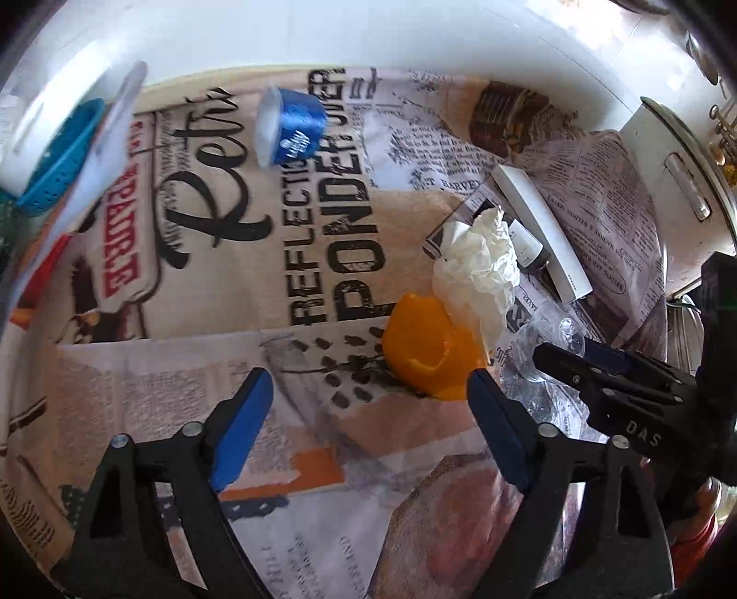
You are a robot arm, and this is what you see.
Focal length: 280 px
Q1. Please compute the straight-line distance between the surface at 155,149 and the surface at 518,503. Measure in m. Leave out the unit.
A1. 0.442

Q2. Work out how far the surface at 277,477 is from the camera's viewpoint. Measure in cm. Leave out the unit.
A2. 12.6

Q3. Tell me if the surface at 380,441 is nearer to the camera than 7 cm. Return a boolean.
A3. False

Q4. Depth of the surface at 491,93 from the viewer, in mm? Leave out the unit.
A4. 273

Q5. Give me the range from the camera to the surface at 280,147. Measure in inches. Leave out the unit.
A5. 7.1

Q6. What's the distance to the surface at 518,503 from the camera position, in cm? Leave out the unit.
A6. 14.1

